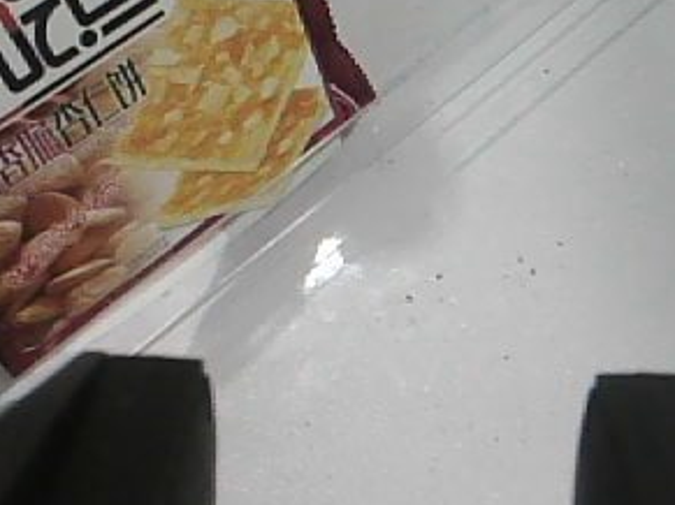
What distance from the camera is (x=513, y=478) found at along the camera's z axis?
333 mm

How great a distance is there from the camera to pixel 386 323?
0.360m

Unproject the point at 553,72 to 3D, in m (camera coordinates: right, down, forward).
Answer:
(0.078, -0.065, 0.405)

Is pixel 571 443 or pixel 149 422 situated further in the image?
pixel 571 443

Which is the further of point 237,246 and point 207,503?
point 237,246

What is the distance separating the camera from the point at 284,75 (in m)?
0.346

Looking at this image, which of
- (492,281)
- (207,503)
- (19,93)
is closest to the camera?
(207,503)

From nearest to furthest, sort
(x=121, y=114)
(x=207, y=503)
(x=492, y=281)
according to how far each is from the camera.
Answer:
1. (x=207, y=503)
2. (x=121, y=114)
3. (x=492, y=281)

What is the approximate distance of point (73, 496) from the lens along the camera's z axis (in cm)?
9.6

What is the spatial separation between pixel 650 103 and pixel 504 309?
0.324 feet

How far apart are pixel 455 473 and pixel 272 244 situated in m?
0.097

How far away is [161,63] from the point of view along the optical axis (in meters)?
0.314

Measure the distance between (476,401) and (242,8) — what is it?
0.446ft

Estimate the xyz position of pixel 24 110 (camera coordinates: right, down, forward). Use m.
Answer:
(-0.079, -0.036, 0.294)

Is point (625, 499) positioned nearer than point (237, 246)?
Yes

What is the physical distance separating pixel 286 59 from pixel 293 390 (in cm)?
10.1

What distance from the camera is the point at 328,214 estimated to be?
0.381 m

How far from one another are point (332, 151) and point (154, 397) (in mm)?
282

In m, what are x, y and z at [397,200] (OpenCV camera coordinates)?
(0.020, -0.018, 0.382)

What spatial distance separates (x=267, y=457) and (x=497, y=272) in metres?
0.093

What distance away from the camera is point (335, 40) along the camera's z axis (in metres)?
0.364

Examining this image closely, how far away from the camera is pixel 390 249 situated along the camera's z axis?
0.373 m

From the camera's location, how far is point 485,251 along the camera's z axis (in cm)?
37.0
